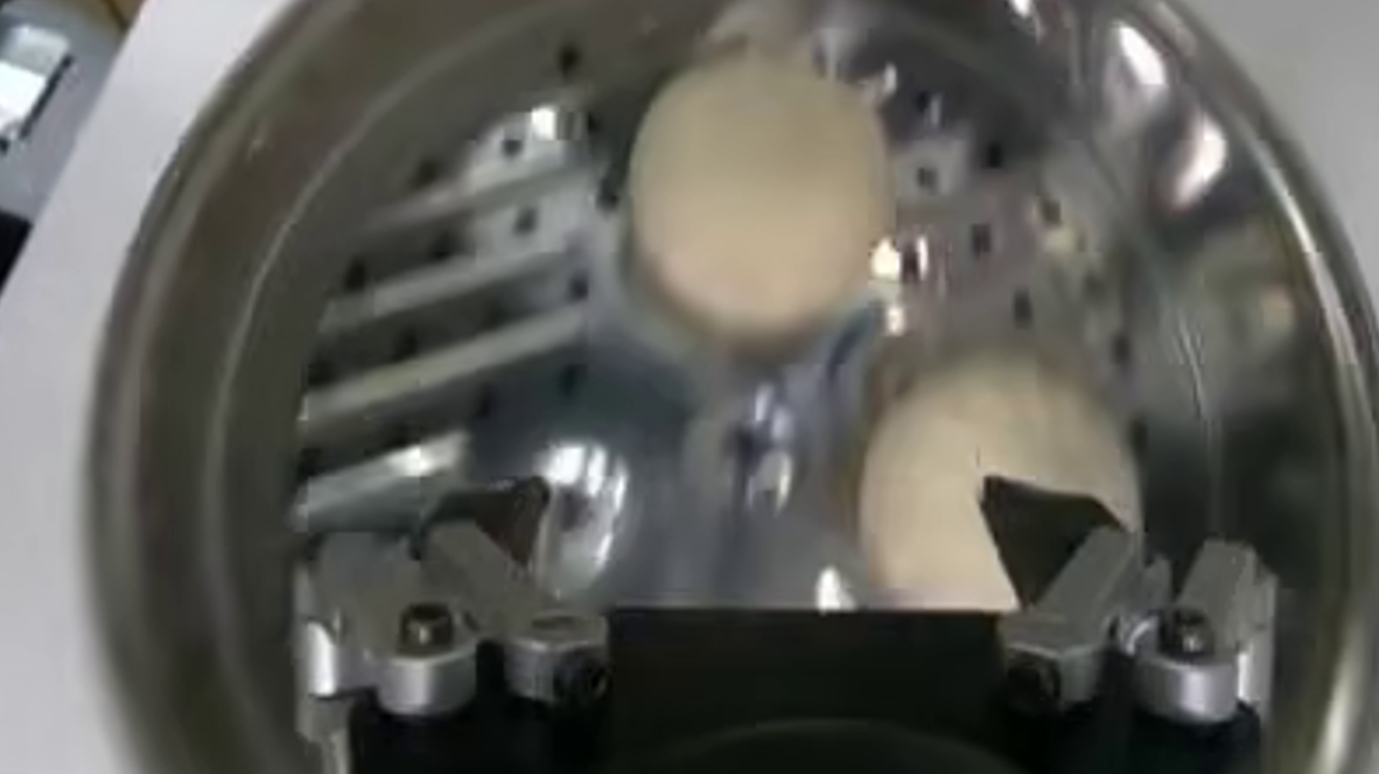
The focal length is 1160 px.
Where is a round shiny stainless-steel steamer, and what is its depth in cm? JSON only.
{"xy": [393, 337], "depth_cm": 31.5}
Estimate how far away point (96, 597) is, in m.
0.225
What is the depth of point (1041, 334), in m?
0.335
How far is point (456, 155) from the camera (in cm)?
33.0
